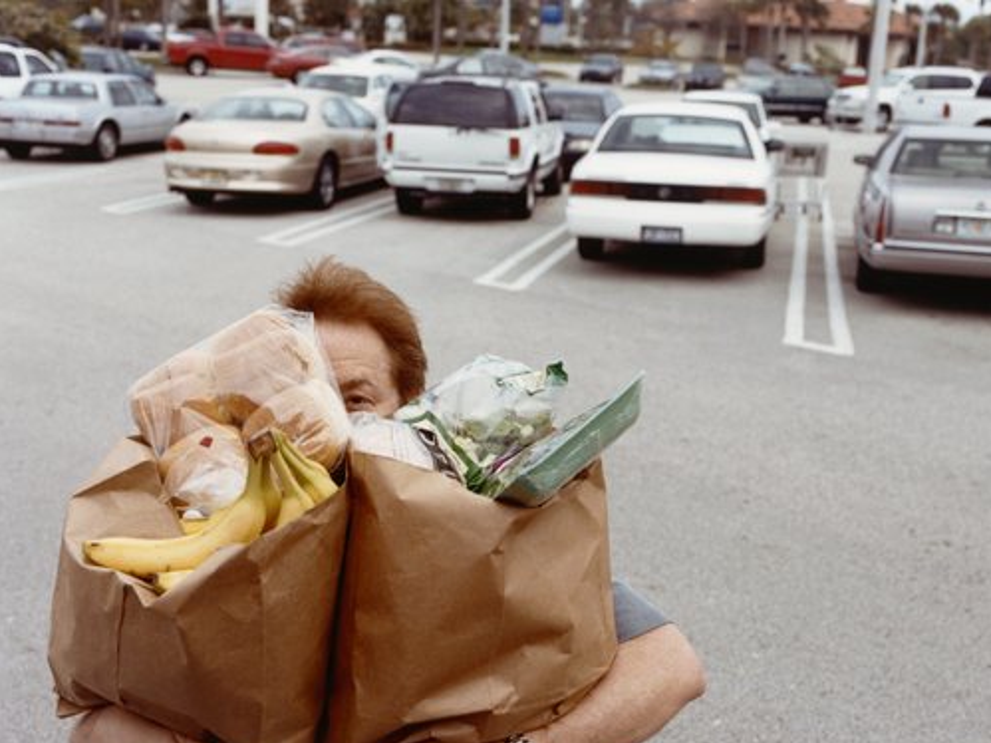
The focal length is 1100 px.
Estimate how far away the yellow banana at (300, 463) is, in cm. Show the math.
Opposite edges: (272, 429), (329, 496)
True size ~ 9.6 cm
Size in the image = sqrt((329 - 272)**2 + (496 - 429)**2) = 88 px
Depth = focal length * true size / size in the image = 1100 * 9.6 / 88 = 120.0 cm
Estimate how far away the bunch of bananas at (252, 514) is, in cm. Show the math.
Opposite edges: (122, 573), (306, 457)
True size ~ 24.0 cm
Size in the image = sqrt((306 - 122)**2 + (573 - 457)**2) = 218 px
Depth = focal length * true size / size in the image = 1100 * 24.0 / 218 = 121.1 cm
